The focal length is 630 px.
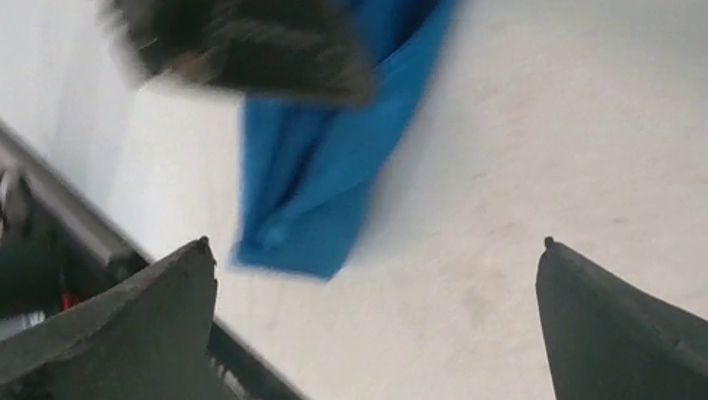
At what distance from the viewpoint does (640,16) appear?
0.221 metres

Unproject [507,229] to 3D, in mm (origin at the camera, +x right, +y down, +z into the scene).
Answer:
(65, 12, 262)

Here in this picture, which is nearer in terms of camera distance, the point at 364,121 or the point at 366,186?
the point at 364,121

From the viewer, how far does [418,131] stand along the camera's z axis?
11.29 inches

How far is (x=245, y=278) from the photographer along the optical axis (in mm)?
374

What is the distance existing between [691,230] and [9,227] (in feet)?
1.724

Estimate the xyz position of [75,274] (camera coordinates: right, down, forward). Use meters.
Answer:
(-0.211, 0.056, 0.487)

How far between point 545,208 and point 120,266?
12.67 inches

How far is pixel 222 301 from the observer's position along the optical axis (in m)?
0.390

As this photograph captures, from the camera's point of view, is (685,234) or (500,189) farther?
(500,189)

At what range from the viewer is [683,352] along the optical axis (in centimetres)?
8.3

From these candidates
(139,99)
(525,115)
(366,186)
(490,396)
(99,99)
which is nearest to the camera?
(525,115)

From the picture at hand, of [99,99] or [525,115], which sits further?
[99,99]

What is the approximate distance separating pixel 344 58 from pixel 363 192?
0.081m

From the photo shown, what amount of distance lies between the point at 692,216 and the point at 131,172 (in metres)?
0.358

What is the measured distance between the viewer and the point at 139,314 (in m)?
0.104

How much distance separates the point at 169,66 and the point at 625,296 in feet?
0.458

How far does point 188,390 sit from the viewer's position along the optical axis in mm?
132

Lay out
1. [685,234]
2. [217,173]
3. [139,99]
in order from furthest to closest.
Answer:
[139,99] → [217,173] → [685,234]

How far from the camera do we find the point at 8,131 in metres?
0.569

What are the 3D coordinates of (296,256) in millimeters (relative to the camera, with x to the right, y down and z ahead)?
(-28, 27, 309)

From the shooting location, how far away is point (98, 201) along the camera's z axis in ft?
1.564

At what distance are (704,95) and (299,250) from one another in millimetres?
187
